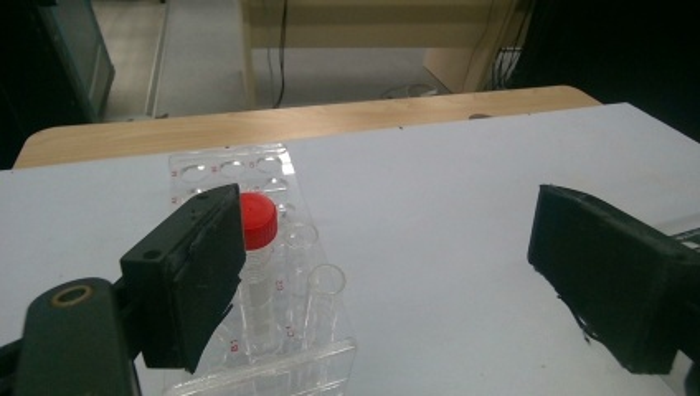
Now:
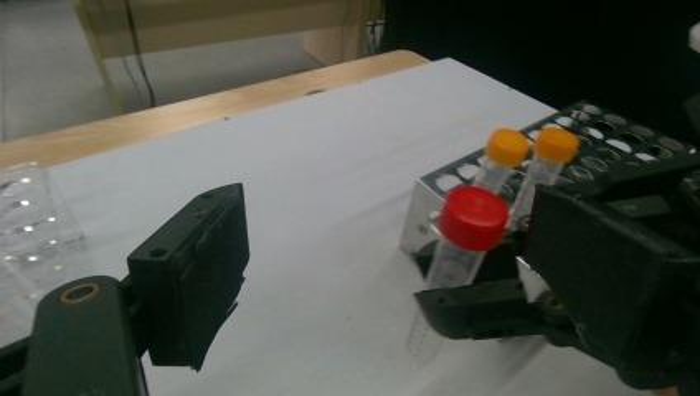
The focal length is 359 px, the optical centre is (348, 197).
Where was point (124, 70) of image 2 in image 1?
[266, 60]
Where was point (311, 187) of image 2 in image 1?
[490, 215]
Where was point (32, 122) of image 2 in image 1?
[180, 94]
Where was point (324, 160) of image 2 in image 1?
[501, 190]
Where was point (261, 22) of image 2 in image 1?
[396, 34]
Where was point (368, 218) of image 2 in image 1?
hidden
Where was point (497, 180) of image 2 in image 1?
out of view
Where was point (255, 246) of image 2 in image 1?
[439, 265]
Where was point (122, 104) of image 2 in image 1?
[255, 90]
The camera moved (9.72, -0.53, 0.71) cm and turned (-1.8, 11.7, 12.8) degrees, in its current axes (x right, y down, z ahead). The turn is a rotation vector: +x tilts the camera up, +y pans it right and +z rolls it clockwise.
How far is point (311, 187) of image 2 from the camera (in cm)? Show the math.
In image 1: (490, 215)
Lens distortion: small
Without the rotation = (490, 215) rotated by (1.8, -11.7, -12.8) degrees = (410, 181)
Parallax in x = 410 - 311 = 99 px
Pixels from centre = 410 - 348 = 62 px
Depth = (focal length * move right - pixels from centre * move ahead) / parallax = (359 * 9.72 - 62 * 0.71) / 99 = (3489.48 - 44.02) / 99 = 3445.46 / 99 = 34.8 cm
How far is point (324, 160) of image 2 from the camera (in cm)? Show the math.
In image 1: (501, 190)
Lens distortion: small
Without the rotation = (501, 190) rotated by (1.8, -11.7, -12.8) degrees = (415, 156)
Parallax in x = 415 - 324 = 91 px
Pixels from centre = 415 - 348 = 67 px
Depth = (focal length * move right - pixels from centre * move ahead) / parallax = (359 * 9.72 - 67 * 0.71) / 91 = (3489.48 - 47.57) / 91 = 3441.91 / 91 = 37.8 cm
